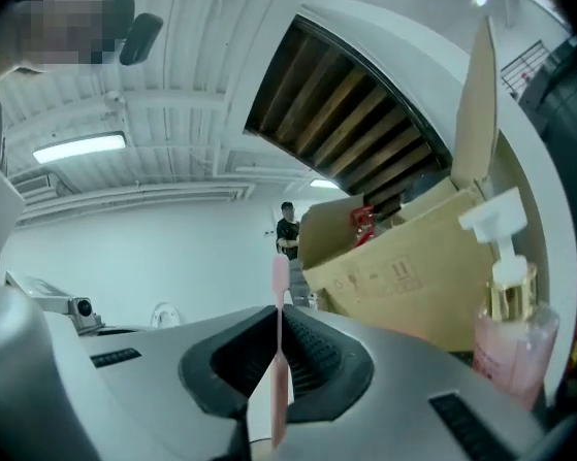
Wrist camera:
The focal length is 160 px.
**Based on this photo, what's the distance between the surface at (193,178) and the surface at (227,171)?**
About 69.4 cm.

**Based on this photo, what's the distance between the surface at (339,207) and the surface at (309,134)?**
About 145.9 cm.

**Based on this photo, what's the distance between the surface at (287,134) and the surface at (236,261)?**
About 198.7 cm.

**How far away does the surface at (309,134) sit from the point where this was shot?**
The depth is 166.3 cm.

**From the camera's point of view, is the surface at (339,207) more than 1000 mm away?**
No

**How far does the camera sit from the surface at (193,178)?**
Roughly 232.8 cm.

